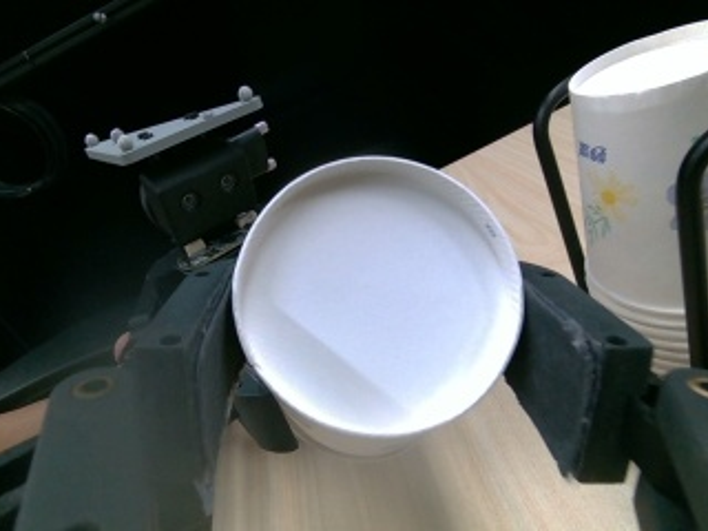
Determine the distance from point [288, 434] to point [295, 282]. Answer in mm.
~65 mm
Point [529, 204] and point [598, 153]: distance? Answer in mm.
~222 mm
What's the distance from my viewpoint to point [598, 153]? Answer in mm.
~167 mm
